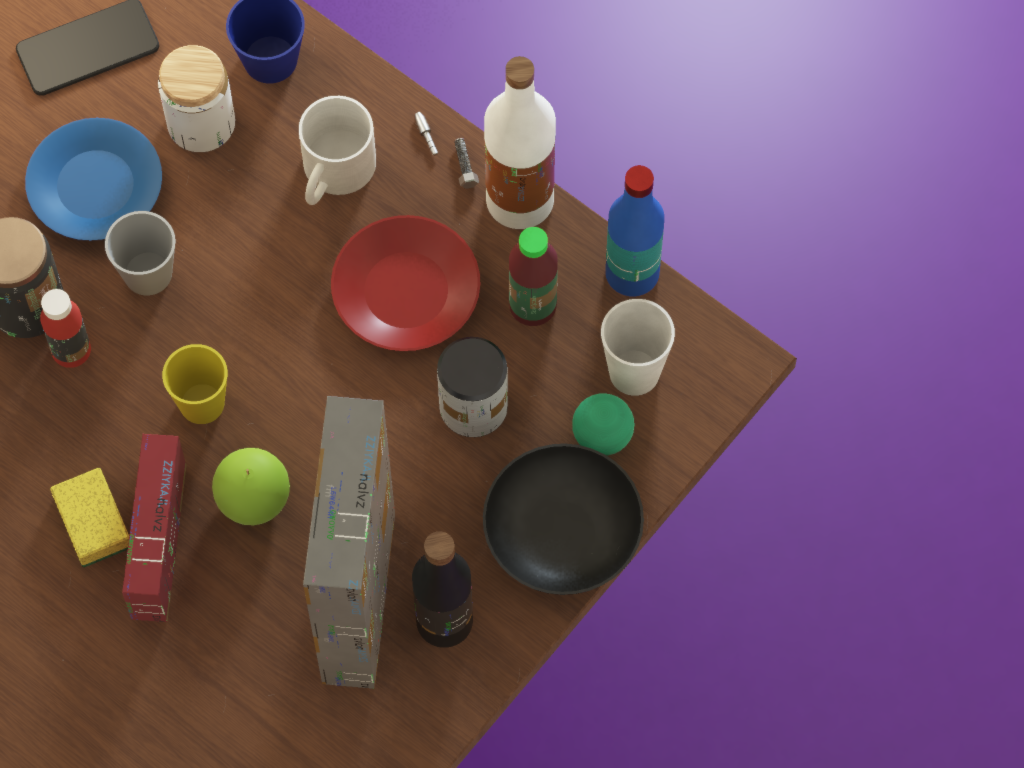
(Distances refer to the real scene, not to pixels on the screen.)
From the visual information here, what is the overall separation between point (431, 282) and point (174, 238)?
0.287 meters

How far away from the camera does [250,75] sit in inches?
142.55

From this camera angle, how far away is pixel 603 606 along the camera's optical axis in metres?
4.212

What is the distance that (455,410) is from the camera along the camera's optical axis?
3390 millimetres

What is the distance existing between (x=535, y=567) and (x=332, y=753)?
293 mm

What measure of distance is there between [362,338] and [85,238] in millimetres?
333

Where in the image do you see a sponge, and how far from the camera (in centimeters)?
[91, 517], 338.3 centimeters

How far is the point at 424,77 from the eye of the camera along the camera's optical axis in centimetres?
452.2

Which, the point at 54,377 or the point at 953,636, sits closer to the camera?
the point at 54,377

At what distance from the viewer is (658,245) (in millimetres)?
3425

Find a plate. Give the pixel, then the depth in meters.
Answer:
(92, 177), 3.571 meters

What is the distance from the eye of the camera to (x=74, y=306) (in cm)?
340.5

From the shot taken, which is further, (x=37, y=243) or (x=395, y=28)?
(x=395, y=28)

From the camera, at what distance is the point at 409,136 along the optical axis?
3.595 m

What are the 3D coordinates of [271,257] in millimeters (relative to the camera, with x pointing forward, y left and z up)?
(3536, 267, 140)

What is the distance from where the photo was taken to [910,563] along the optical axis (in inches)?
166.71

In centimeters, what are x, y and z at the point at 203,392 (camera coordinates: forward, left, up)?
(346.9, 33.6, -0.9)

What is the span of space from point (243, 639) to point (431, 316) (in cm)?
41.9
